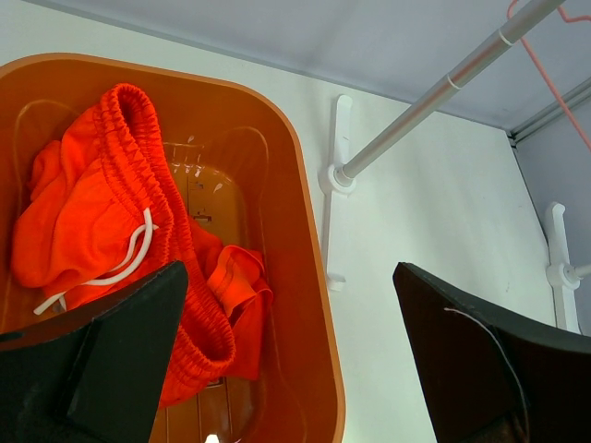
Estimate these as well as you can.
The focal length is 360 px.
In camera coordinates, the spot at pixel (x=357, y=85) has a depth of 74 cm.
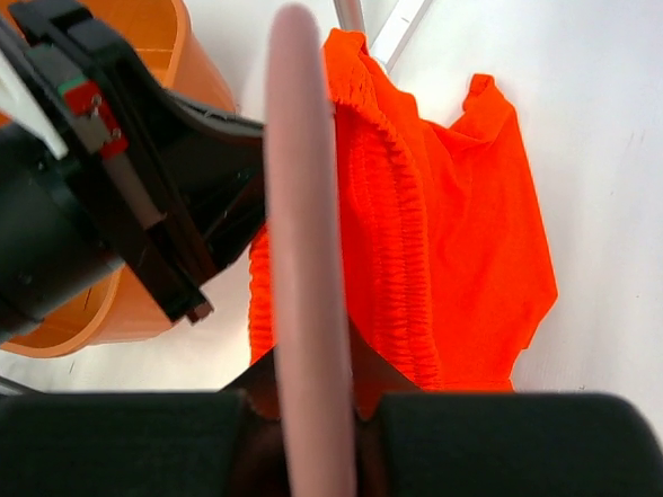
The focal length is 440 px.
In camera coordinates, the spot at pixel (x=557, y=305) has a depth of 45 cm.
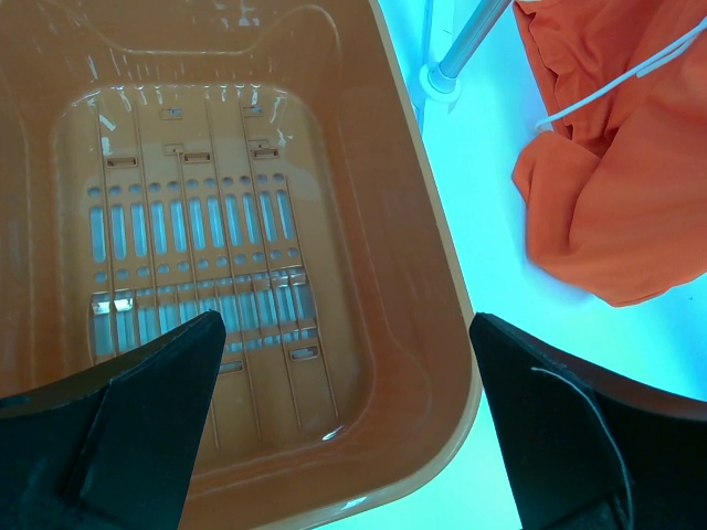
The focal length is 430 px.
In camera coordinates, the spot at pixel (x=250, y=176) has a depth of 41 cm.
